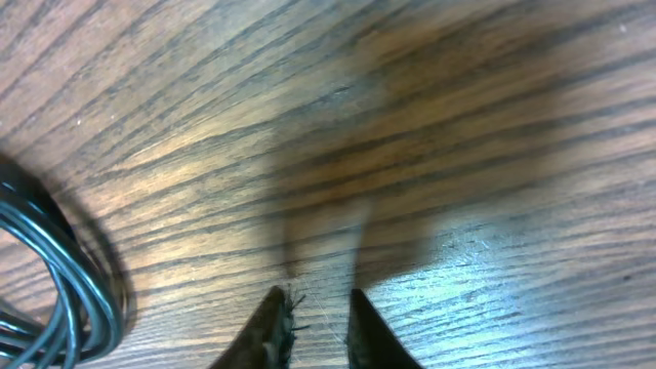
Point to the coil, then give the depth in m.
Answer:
[63,276], 0.118 m

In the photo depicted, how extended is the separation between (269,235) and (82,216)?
70 millimetres

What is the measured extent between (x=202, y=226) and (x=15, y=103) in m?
0.07

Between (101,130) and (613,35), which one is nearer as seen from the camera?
(613,35)

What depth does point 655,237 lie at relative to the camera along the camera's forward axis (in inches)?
3.08

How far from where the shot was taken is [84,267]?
0.374 ft

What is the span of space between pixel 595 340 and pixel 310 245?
84 mm

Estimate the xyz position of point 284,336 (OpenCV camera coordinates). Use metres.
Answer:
(-0.010, 0.039, 0.083)

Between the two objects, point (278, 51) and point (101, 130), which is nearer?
point (278, 51)

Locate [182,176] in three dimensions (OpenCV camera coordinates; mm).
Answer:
(-43, -2, 101)

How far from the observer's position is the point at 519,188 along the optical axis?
0.08 meters

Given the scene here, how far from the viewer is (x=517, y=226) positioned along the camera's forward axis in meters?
0.08

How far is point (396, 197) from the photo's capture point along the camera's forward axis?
8.8 cm

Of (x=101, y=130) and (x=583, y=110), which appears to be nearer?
(x=583, y=110)

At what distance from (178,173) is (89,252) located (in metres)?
0.06

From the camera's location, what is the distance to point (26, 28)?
9.3 centimetres

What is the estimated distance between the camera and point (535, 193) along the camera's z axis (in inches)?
3.16

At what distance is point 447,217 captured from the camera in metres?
0.09
